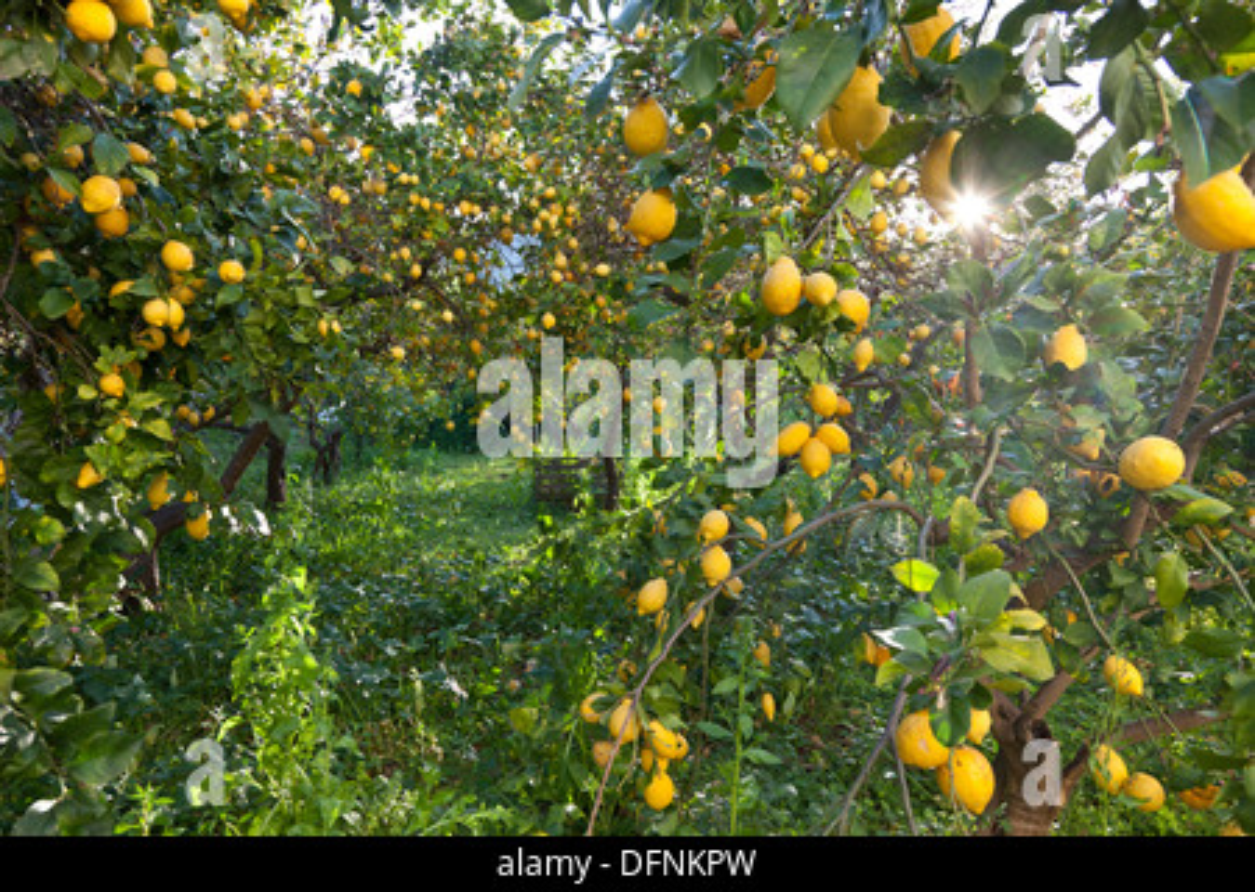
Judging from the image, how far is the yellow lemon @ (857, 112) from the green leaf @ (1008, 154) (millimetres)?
155mm
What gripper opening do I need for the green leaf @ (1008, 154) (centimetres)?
5.7cm
